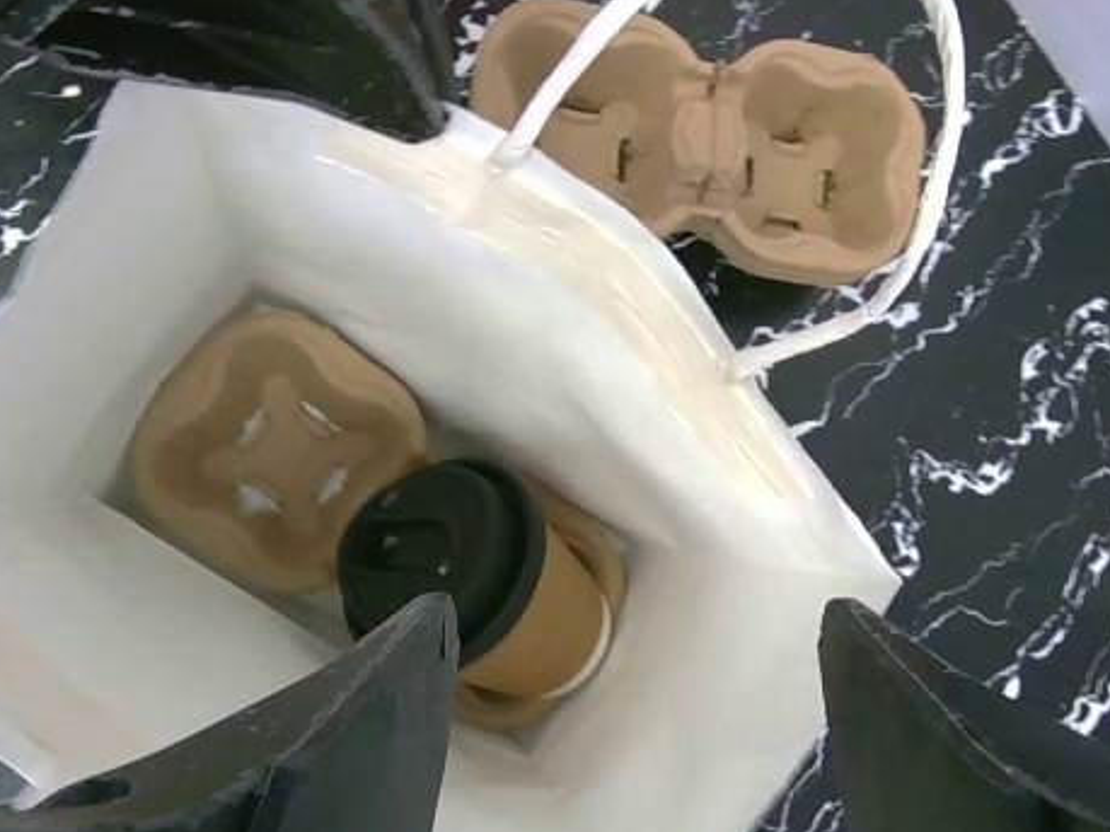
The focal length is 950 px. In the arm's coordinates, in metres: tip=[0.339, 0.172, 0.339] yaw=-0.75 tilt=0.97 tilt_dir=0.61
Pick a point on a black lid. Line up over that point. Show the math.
Black lid: at (453, 528)
Spot straight below the gripper: (477, 581)
Offset right in the picture ≈ -0.008 m
Offset up in the picture ≈ 0.020 m
Picture right, in the arm's axes = (cos(yaw), sin(yaw)) = (cos(-0.75), sin(-0.75)) = (0.732, -0.682)
Picture up, in the arm's axes = (-sin(yaw), cos(yaw)) = (0.682, 0.732)
Move = offset right × picture right + offset up × picture up = -0.008 × (0.732, -0.682) + 0.020 × (0.682, 0.732) = (0.008, 0.020) m
Target = tip + move = (0.339, 0.172) + (0.008, 0.020) = (0.347, 0.192) m
Distance to move = √(0.008² + 0.020²) = 0.022 m
Lined up before moving (within 0.02 m)? 0.022 ≥ 0.02, so no
